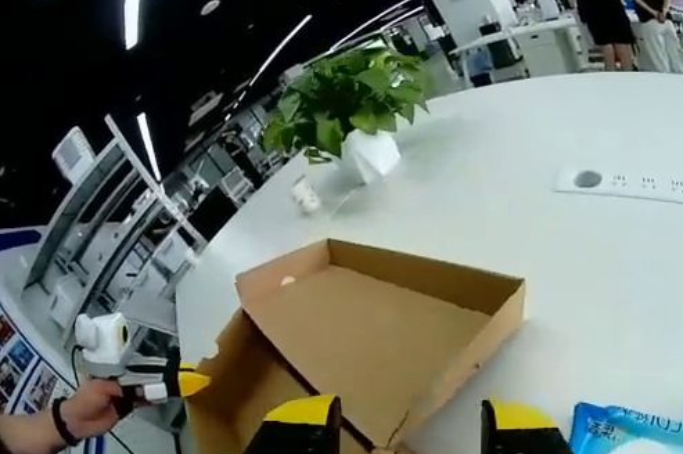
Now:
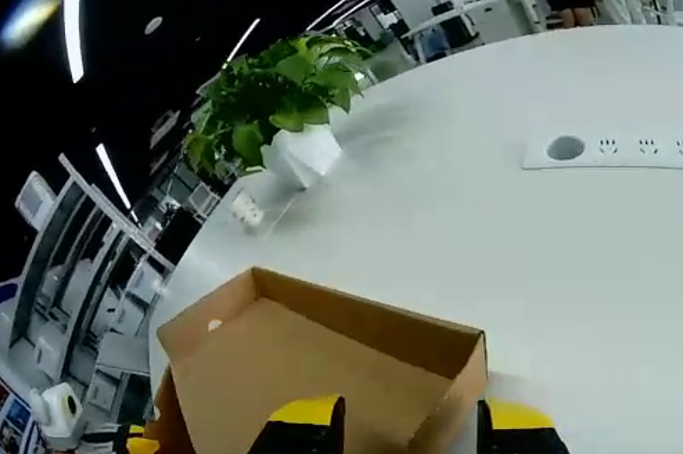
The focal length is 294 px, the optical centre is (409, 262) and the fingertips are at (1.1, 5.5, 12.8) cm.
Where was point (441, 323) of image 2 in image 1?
[490, 272]
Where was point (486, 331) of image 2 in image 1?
[525, 280]
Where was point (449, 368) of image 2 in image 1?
[491, 307]
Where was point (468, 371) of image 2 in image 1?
[506, 308]
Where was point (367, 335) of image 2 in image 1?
[427, 287]
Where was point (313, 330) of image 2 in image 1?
[379, 287]
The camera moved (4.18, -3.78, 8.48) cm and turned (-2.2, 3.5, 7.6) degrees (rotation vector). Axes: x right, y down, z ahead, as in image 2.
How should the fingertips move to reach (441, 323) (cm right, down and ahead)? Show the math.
Same point in image 1: (490, 272)
Lens distortion: small
With the camera's turn undone = (490, 272) rotated by (2.2, -3.5, -7.6) degrees = (471, 251)
Parallax in y = 251 − 323 = -72 px
Pixels from centre = 251 − 262 = -11 px
Depth = (focal length × move down − pixels from centre × move ahead) ÷ parallax = (294 × (-3.78) − (-11) × 8.48) ÷ (-72) = (-1111.32 − (-93.28)) ÷ (-72) = -1018.04 ÷ (-72) = 14.1 cm
Right of the camera = (x − centre x) × depth ÷ focal length = (441 − 409) × 14.1 ÷ 294 = 1.5 cm
Down from the camera = (y − centre y) × depth ÷ focal length = (323 − 262) × 14.1 ÷ 294 = 2.9 cm
Offset = (right, down, depth) − fingertips = (1.5, 2.9, 14.1) − (1.1, 5.5, 12.8) = (0.4, -2.6, 1.3) cm
Between the fingers? no
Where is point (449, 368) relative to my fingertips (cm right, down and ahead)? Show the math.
Same point in image 1: (491, 307)
Lens distortion: small
With the camera's turn undone = (491, 307) rotated by (2.2, -3.5, -7.6) degrees = (476, 285)
Parallax in y = 285 − 368 = -83 px
Pixels from centre = 285 − 262 = 23 px
Depth = (focal length × move down − pixels from centre × move ahead) ÷ parallax = (294 × (-3.78) − 23 × 8.48) ÷ (-83) = (-1111.32 − 195.04) ÷ (-83) = -1306.36 ÷ (-83) = 15.7 cm
Right of the camera ≈ 2.3 cm
Down from the camera ≈ 6.0 cm
Offset = (right, down, depth) − fingertips = (2.3, 6.0, 15.7) − (1.1, 5.5, 12.8) = (1.2, 0.5, 2.9) cm
Between the fingers? no
